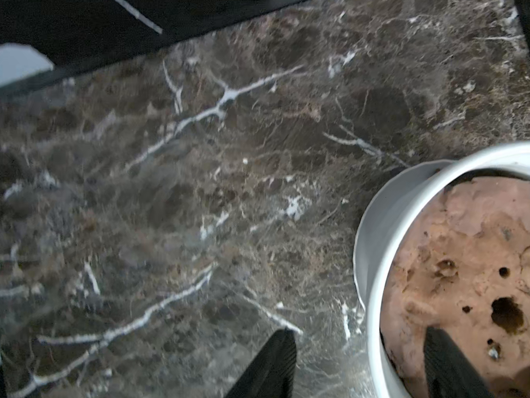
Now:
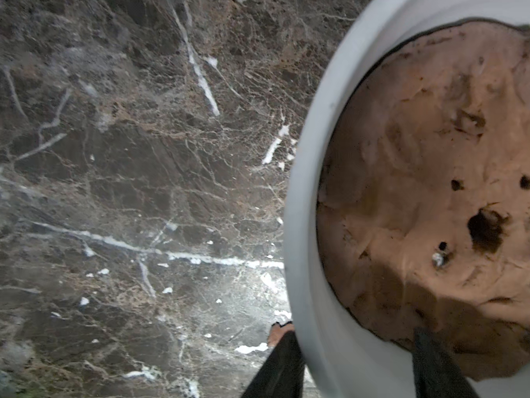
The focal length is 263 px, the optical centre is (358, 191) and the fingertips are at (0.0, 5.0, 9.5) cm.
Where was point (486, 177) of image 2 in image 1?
[478, 292]
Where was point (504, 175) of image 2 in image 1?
[488, 281]
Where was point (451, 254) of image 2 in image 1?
[499, 345]
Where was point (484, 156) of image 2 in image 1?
[468, 283]
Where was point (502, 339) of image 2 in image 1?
out of view
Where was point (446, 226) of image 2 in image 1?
[481, 334]
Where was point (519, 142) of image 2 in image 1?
[480, 259]
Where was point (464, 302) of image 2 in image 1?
out of view
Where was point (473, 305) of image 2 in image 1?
out of view
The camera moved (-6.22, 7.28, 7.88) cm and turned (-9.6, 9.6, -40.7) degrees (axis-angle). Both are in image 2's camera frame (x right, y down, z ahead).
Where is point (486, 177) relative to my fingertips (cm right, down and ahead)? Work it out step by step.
Match in image 1: (478, 292)
Lens distortion: small
With the camera's turn undone = (478, 292) rotated by (9.6, -9.6, 40.7) degrees = (356, 278)
Shift in x = 356 - 486 = -130 px
Pixels from centre = 356 - 358 = -2 px
Depth = (focal length * move right - pixels from centre * move ahead) / shift = (263 * (-6.22) - (-2) * 7.88) / (-130) = (-1635.86 - (-15.76)) / (-130) = -1620.1 / (-130) = 12.5 cm
Right of the camera = (x - centre x) * depth / focal length = (486 - 358) * 12.5 / 263 = 6.1 cm
Down from the camera = (y - centre y) * depth / focal length = (177 - 191) * 12.5 / 263 = -0.7 cm
Offset = (right, down, depth) - fingertips = (6.1, -0.7, 12.5) - (0.0, 5.0, 9.5) = (6.1, -5.7, 3.0) cm
Between the fingers? no
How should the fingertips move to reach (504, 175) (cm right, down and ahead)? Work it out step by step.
Match in image 1: (488, 281)
Lens distortion: small
With the camera's turn undone = (488, 281) rotated by (9.6, -9.6, 40.7) degrees = (369, 276)
Shift in x = 369 - 504 = -135 px
Pixels from centre = 369 - 358 = 11 px
Depth = (focal length * move right - pixels from centre * move ahead) / shift = (263 * (-6.22) - 11 * 7.88) / (-135) = (-1635.86 - 86.68) / (-135) = -1722.54 / (-135) = 12.8 cm
Right of the camera = (x - centre x) * depth / focal length = (504 - 358) * 12.8 / 263 = 7.1 cm
Down from the camera = (y - centre y) * depth / focal length = (175 - 191) * 12.8 / 263 = -0.8 cm
Offset = (right, down, depth) - fingertips = (7.1, -0.8, 12.8) - (0.0, 5.0, 9.5) = (7.1, -5.8, 3.3) cm
Between the fingers? no
